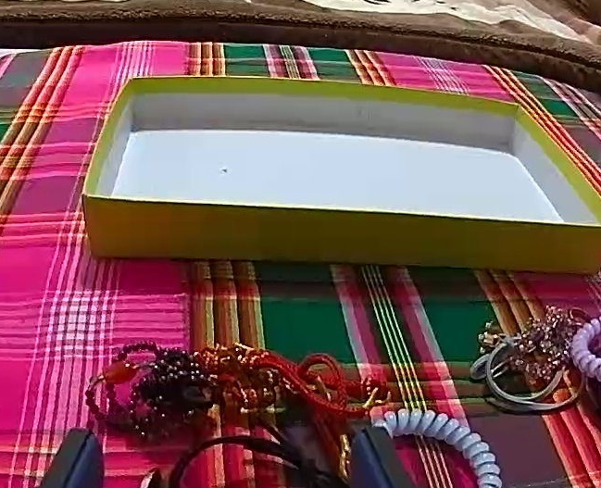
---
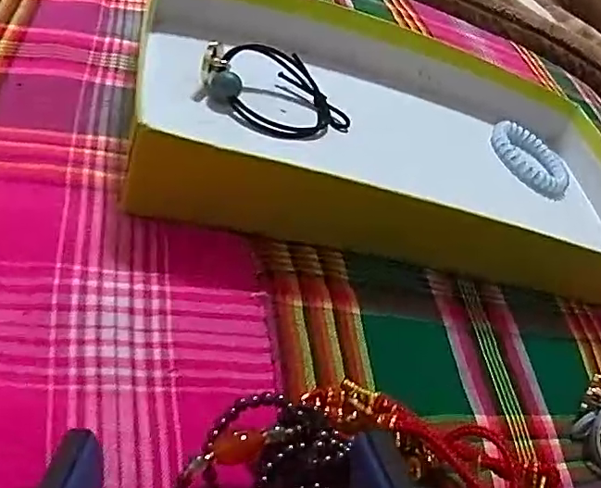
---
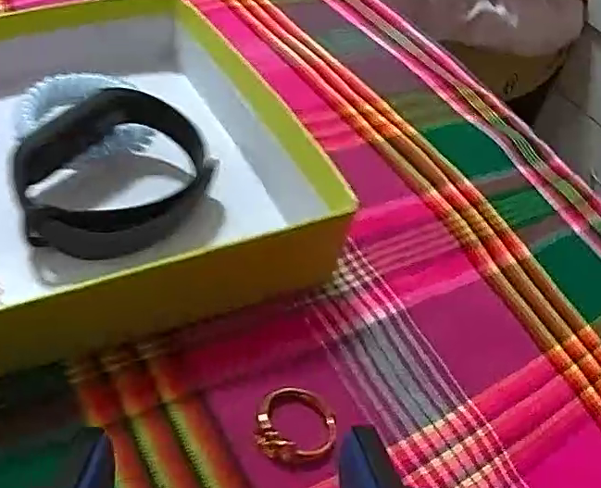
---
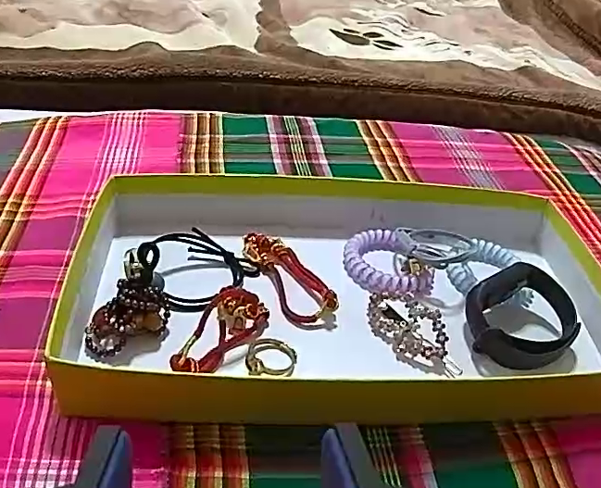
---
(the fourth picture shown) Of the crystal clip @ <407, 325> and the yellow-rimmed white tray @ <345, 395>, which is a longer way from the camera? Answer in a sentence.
The crystal clip is farther.
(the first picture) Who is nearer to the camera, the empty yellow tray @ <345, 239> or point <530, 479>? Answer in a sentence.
Point <530, 479> is closest.
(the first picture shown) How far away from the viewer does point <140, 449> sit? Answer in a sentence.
Point <140, 449> sits about 0.183 m away.
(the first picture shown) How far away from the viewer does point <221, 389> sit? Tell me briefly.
Roughly 0.202 m.
